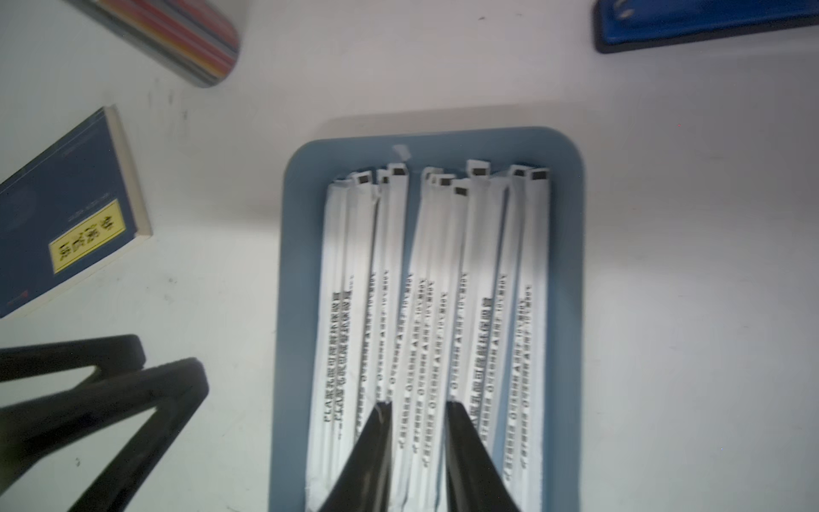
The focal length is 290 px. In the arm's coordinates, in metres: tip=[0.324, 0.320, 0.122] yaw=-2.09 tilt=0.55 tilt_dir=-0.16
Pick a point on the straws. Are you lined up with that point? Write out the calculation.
Straws: pixel (434, 310)
Where the gripper would land: (441, 341)
Error right in the picture ≈ -0.005 m
Error up in the picture ≈ 0.019 m
Picture right, in the arm's axes = (cos(yaw), sin(yaw)) = (cos(-2.09), sin(-2.09)) = (-0.496, -0.868)
Picture up, in the arm's axes = (-sin(yaw), cos(yaw)) = (0.868, -0.496)
Move = error right × picture right + error up × picture up = -0.005 × (-0.496, -0.868) + 0.019 × (0.868, -0.496) = (0.019, -0.005) m
Goal = tip + move = (0.324, 0.320) + (0.019, -0.005) = (0.343, 0.315) m
Distance to move = √(0.019² + (-0.005)²) = 0.01965 m
Lined up (within 0.02 m)? 0.01965 < 0.02, so yes
